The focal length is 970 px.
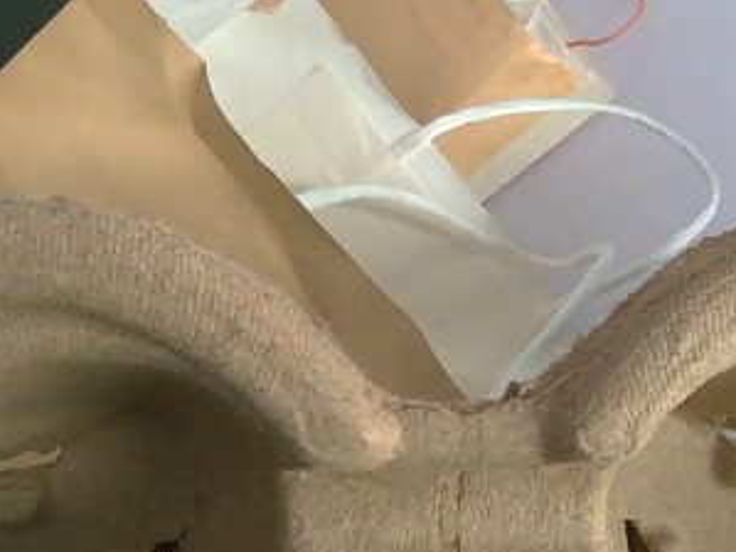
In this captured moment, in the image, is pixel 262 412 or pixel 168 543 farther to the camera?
pixel 168 543

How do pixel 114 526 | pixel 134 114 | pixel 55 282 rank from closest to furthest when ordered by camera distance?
1. pixel 55 282
2. pixel 114 526
3. pixel 134 114

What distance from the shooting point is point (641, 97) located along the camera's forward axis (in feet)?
2.734

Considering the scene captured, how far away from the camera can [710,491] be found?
108mm

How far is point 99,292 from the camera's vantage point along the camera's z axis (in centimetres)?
7.6

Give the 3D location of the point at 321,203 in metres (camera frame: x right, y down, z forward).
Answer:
(-0.012, -0.019, 0.266)

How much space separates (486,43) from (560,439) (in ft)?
1.973

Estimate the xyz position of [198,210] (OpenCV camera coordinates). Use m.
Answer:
(-0.038, -0.014, 0.220)

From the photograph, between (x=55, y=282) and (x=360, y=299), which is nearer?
(x=55, y=282)

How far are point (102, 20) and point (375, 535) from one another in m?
0.161

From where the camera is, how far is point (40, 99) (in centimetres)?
21.5

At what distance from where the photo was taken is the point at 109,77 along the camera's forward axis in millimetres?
215

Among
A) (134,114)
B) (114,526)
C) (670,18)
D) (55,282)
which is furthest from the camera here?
(670,18)

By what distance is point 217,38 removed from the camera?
274 mm

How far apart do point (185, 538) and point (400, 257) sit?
0.608 ft

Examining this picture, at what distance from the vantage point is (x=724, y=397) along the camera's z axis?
101mm

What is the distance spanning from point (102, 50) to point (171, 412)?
0.445ft

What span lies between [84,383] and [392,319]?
0.444ft

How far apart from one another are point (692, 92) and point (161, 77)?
684mm

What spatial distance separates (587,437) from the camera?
81mm

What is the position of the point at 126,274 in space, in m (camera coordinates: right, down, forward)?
(-0.018, 0.000, 0.076)

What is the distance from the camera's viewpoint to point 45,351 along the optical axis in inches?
3.18
